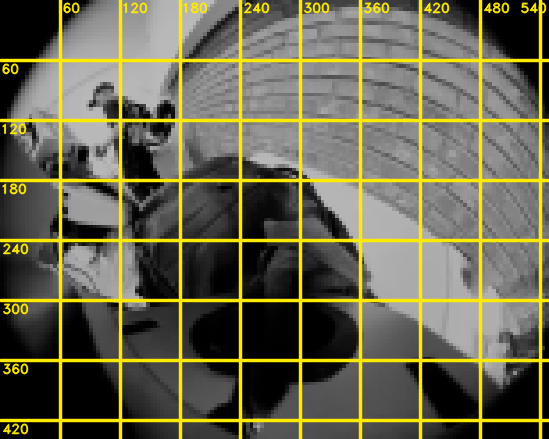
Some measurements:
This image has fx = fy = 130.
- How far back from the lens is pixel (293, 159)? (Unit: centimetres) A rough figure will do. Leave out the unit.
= 50
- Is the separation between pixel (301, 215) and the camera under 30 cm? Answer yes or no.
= Yes
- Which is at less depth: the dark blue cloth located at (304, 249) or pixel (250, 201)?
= dark blue cloth located at (304, 249)
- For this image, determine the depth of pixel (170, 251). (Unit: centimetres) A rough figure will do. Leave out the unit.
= 12
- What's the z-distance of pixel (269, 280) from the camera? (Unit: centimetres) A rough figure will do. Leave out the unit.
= 9
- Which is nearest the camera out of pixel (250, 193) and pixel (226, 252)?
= pixel (226, 252)
